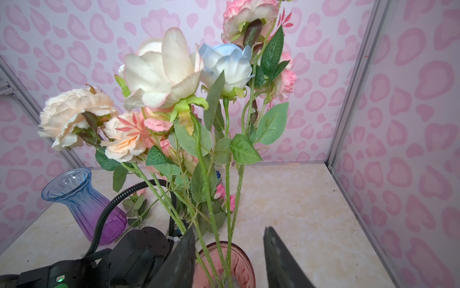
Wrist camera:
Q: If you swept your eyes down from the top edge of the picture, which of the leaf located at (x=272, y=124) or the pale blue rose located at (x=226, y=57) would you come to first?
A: The pale blue rose
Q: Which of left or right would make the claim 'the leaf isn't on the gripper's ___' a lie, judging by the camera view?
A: Right
